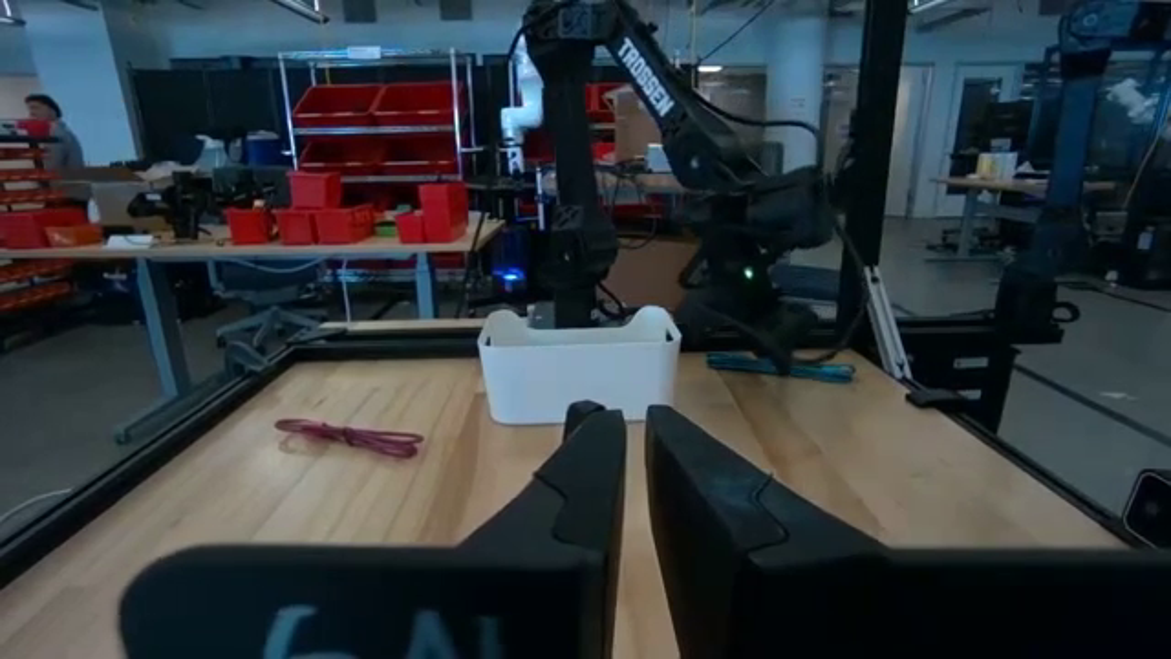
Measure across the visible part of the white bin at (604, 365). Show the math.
True size ≈ 18.0 cm
Edge pixels: (484, 368), (676, 364)
Apparent size = √((676 − 484)² + (368 − 364)²) = 192 px
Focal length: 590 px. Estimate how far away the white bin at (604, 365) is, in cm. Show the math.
Distance from the camera = focal length × true size ÷ apparent size = 590 × 18.0 ÷ 192 = 55.3 cm
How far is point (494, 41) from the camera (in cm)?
454.4
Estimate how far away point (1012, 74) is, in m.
4.789
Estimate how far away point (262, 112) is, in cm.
416.8
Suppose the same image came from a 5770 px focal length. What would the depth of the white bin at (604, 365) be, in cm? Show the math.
Distance from the camera = focal length × true size ÷ apparent size = 5770 × 18.0 ÷ 192 = 540.9 cm
